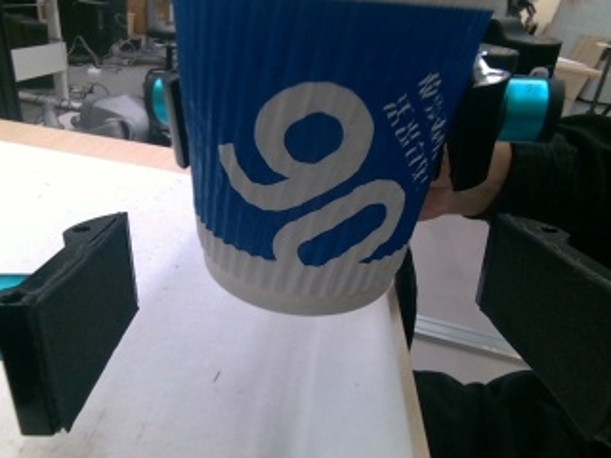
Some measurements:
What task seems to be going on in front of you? Handing over a paper cup
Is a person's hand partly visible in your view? Yes, on the right
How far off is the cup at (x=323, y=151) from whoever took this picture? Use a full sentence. Along the camera's viewing axis, the cup at (x=323, y=151) is 0.063 m out.
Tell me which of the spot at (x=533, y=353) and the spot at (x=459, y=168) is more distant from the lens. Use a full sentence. Comparing the spot at (x=459, y=168) and the spot at (x=533, y=353), the more distant object is the spot at (x=533, y=353).
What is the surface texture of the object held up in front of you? Ridged, with vertical ribs
